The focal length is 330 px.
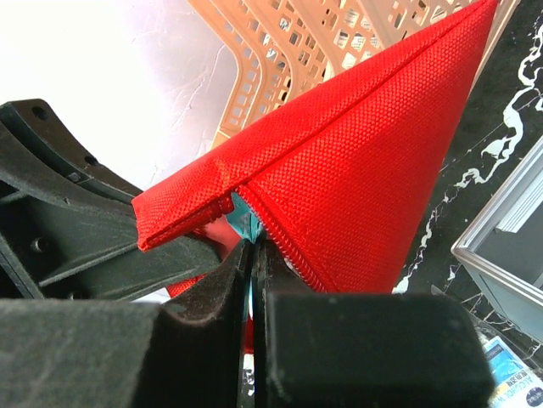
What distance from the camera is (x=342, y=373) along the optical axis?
1.17 inches

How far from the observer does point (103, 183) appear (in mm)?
155

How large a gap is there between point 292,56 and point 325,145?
12.81 inches

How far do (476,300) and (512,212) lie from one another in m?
0.165

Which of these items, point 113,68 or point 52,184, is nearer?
point 52,184

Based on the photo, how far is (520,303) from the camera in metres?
0.145

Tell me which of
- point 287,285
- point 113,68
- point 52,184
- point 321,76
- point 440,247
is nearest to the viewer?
point 287,285

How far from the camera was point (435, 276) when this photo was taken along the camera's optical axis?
0.311m

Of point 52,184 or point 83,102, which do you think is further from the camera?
point 83,102

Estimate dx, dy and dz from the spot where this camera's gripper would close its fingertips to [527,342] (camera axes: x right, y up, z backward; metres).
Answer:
(0.200, -0.085, -0.099)

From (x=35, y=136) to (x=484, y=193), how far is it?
329 millimetres

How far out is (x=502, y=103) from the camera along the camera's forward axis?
296mm

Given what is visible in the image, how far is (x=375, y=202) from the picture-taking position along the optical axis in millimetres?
113

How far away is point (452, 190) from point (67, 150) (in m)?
0.312

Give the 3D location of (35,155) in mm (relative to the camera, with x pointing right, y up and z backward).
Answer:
(-107, 24, -150)

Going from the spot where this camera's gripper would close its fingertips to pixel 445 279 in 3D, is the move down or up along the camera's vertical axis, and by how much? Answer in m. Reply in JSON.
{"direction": "down", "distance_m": 0.049}

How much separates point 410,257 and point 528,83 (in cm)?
18.4

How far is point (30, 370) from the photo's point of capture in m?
0.029

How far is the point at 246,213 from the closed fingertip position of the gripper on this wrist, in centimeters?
2.2

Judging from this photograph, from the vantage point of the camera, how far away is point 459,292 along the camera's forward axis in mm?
292

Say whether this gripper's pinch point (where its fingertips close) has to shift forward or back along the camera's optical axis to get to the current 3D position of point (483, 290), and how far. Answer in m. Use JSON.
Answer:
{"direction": "forward", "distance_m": 0.033}

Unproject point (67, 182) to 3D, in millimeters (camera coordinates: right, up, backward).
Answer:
(-89, 11, -144)

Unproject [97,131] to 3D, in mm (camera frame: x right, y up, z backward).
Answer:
(-276, 119, -522)

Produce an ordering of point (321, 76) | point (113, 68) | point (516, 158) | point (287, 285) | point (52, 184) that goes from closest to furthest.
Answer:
point (287, 285) < point (52, 184) < point (516, 158) < point (321, 76) < point (113, 68)

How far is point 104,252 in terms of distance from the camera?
15.2cm

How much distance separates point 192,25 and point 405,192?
1.682ft
